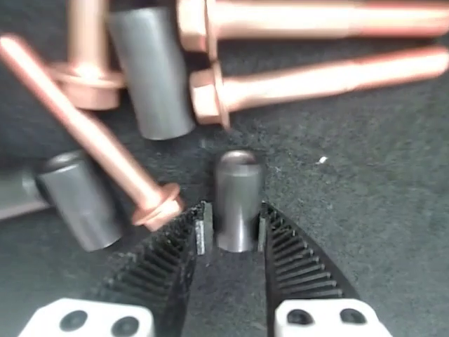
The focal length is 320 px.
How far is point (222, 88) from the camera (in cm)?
9.9
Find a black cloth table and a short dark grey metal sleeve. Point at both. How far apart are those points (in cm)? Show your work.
Black cloth table: at (365, 210), depth ≈ 13.4 cm
Short dark grey metal sleeve: at (237, 189), depth ≈ 11.3 cm
Offset across the image ≈ 5.6 cm
Depth offset = 13.4 - 11.3 = 2.1 cm
Distance = sqrt(offset across the image^2 + depth offset^2) = sqrt(5.6^2 + 2.1^2) = 6.0 cm
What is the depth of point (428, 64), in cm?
10.0
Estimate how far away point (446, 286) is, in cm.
15.5
